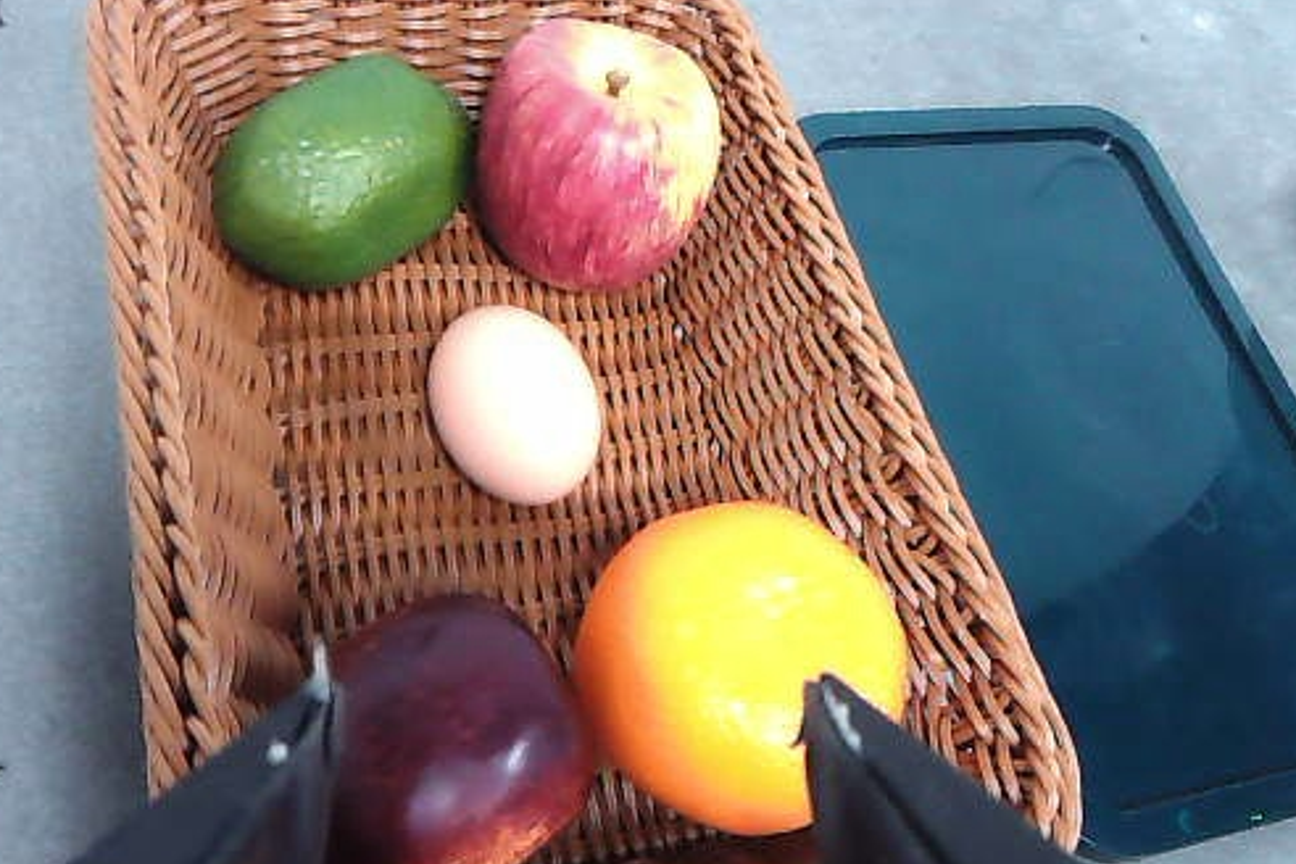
**If this shot were printed on clear film and looked at from the back, would the apple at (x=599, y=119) appear on the left or right of the green fruit at (x=343, y=172)?**
left

**Suppose a light puff of air blows the apple slightly toward the camera's right. Do the apple and the green fruit at (x=343, y=172) end up closer together or further apart?**
further apart

